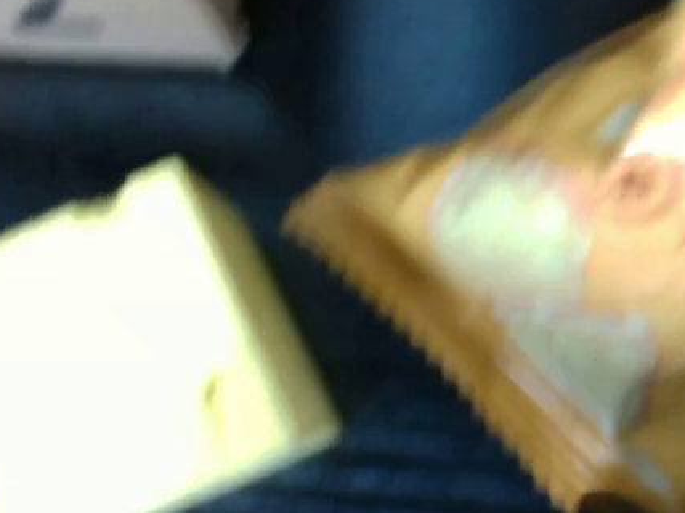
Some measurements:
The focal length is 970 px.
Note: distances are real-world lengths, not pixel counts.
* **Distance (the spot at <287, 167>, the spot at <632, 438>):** 3in
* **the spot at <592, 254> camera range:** 4in
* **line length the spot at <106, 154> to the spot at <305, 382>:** 2in
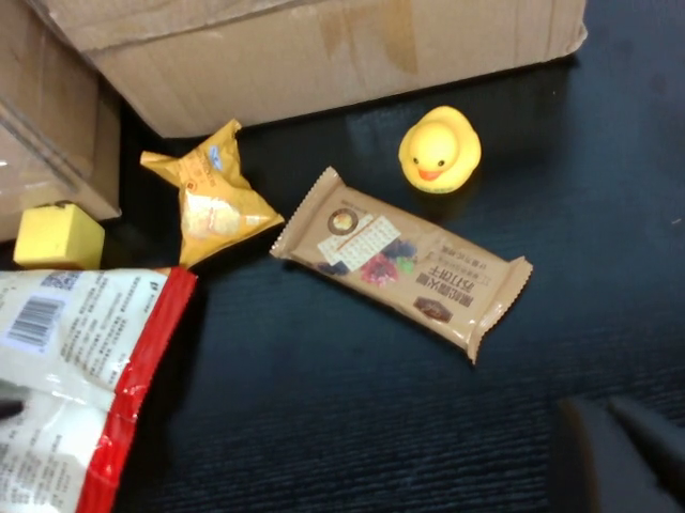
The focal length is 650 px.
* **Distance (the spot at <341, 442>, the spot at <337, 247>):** 4in
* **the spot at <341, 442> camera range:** 14in
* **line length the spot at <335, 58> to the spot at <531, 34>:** 5in
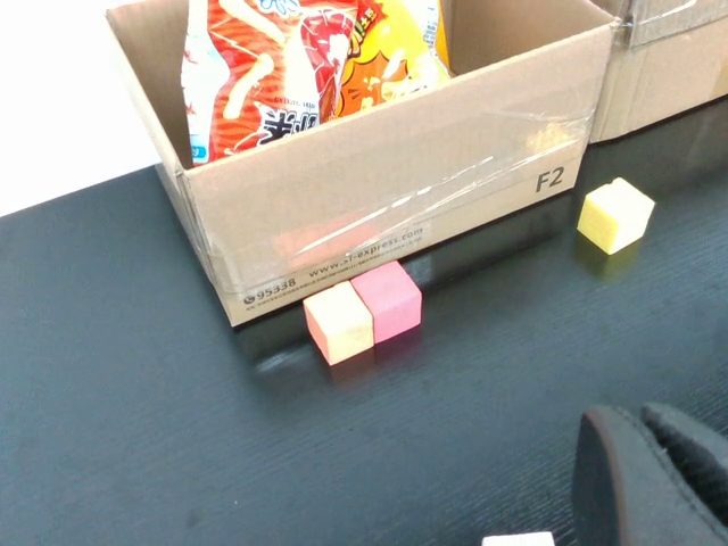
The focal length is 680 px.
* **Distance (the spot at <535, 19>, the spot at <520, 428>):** 13in
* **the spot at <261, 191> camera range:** 16in
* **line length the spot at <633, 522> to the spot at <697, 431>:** 1in
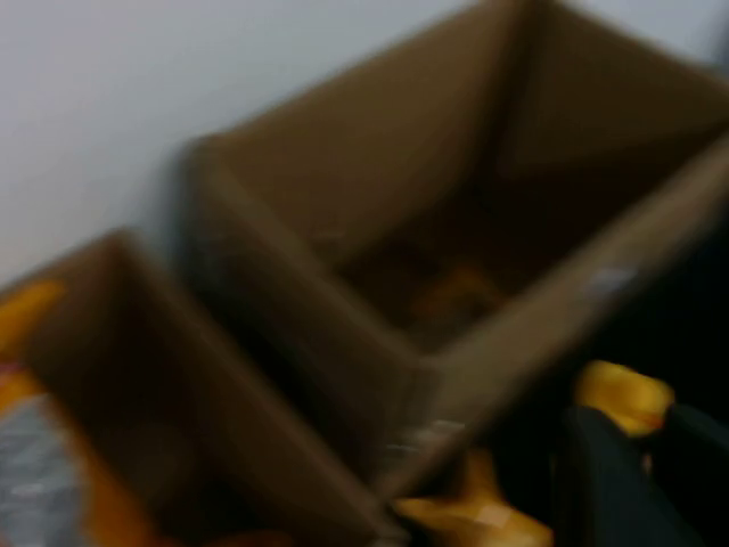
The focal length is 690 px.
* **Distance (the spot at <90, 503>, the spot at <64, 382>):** 5in
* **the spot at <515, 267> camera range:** 23in
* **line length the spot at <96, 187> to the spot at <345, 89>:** 6in
